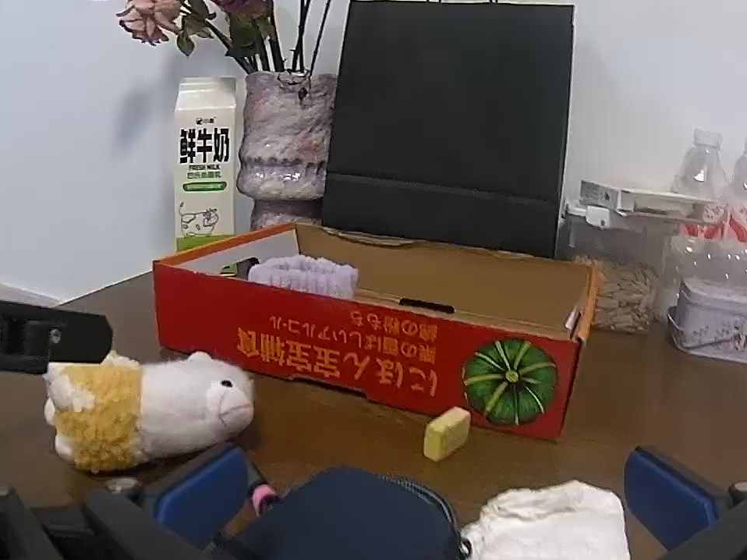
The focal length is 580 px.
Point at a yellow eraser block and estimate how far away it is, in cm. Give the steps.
Pixel: (448, 431)
Edge pixels: (422, 449), (471, 419)
Apparent size = √((471 − 422)² + (449 − 419)²) = 57 px
Real size ≈ 3.5 cm
Distance = focal length × real size / apparent size = 580 × 3.5 / 57 = 35.6 cm
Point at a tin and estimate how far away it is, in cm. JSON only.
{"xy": [725, 324], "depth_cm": 52.2}
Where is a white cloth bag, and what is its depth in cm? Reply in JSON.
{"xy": [550, 543], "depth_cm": 24.6}
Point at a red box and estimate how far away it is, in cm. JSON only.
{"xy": [359, 352], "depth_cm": 37.9}
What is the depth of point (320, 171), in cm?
63.0
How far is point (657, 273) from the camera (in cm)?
56.8
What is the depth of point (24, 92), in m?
0.852
